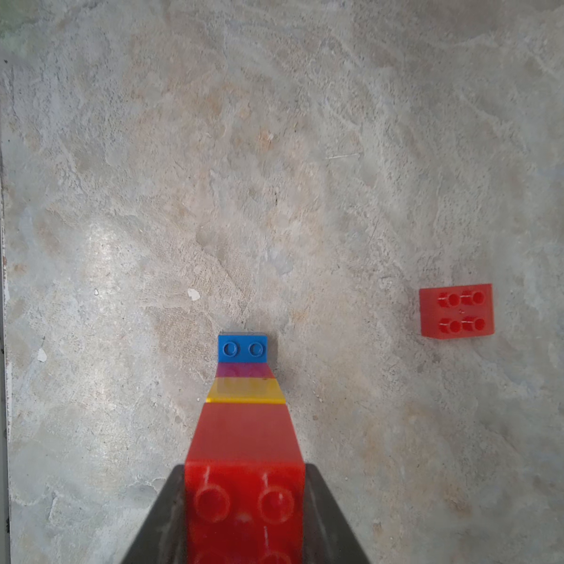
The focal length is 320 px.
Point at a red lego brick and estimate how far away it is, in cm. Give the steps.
Location: (458, 308)
Edges: (454, 286), (458, 337)
Span in the image = √((458 − 454)² + (337 − 286)²) = 51 px
Real span ≈ 3.2 cm
Depth = focal length × real span / span in the image = 320 × 3.2 / 51 = 20.1 cm
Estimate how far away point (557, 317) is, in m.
0.23
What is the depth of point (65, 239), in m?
0.22
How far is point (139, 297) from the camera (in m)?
0.22
